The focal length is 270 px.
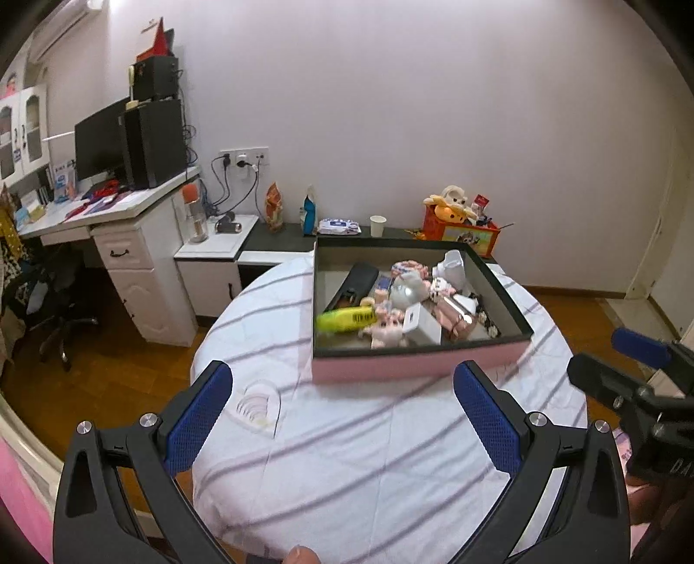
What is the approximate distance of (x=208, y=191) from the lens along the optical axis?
3.923 feet

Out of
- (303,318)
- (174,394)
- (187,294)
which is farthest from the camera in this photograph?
(187,294)

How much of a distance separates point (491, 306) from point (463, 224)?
812 mm

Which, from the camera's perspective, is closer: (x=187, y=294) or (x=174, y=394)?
(x=174, y=394)

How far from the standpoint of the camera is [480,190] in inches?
47.68

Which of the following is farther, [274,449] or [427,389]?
[427,389]

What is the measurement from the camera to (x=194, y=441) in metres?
0.069

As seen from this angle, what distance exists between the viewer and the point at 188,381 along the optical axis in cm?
101.0

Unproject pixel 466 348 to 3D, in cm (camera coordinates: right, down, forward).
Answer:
(14.2, 7.1, 27.4)

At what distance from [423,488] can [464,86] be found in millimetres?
1407

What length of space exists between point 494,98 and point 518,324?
4.052ft

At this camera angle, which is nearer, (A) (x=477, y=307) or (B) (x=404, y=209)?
(A) (x=477, y=307)

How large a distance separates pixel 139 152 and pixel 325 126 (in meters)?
0.819

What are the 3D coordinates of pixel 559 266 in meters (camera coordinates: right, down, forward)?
(1.615, -0.143, 1.485)

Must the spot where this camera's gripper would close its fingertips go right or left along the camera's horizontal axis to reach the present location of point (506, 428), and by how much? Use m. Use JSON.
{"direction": "right", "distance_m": 0.052}

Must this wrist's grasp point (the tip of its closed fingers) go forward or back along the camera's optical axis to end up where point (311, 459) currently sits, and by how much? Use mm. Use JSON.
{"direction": "forward", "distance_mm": 84}

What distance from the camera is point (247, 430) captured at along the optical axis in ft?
0.761

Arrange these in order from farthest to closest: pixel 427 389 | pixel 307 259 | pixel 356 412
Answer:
pixel 307 259 → pixel 427 389 → pixel 356 412

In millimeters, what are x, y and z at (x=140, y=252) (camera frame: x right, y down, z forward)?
(-754, -125, 793)

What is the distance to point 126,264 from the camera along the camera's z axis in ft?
2.686

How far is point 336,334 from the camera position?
344 mm

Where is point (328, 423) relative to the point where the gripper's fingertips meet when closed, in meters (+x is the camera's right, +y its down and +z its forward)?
(-0.013, 0.106, 0.117)

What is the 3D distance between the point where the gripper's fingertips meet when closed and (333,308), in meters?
0.234

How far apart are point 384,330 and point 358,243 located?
7.46 inches

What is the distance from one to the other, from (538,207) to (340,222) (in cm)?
120.3

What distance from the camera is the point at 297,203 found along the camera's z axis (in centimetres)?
127.4

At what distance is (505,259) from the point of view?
1466 mm
